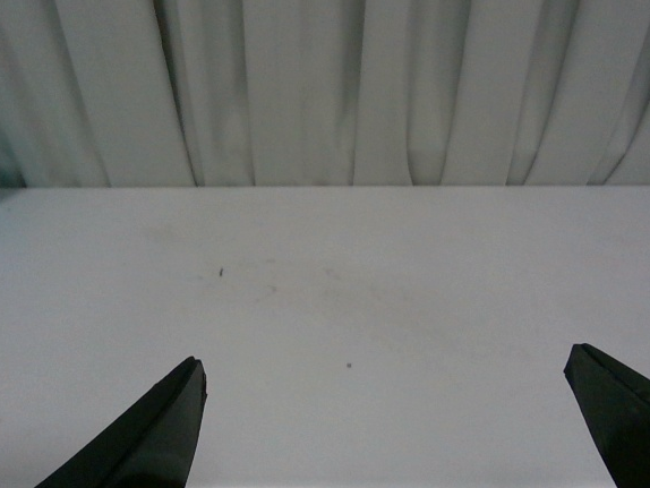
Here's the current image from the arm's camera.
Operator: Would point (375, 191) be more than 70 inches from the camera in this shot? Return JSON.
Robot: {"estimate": false}
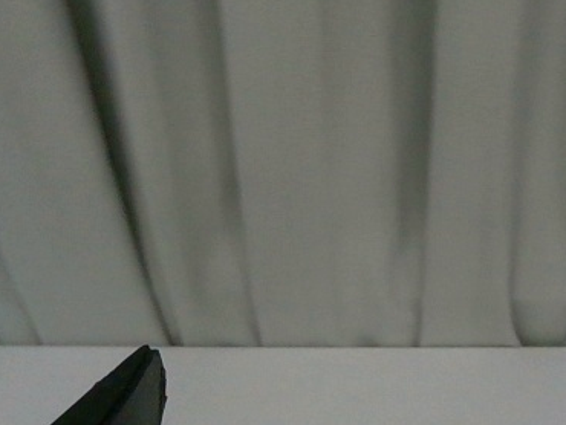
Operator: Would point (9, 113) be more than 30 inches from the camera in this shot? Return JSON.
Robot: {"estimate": false}
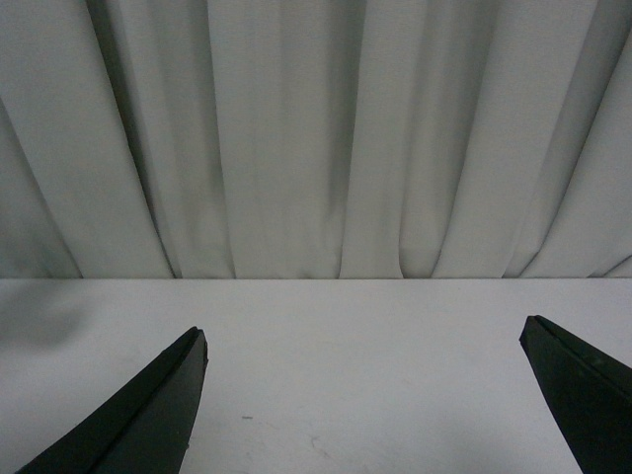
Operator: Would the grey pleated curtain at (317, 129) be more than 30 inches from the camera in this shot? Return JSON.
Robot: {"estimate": false}
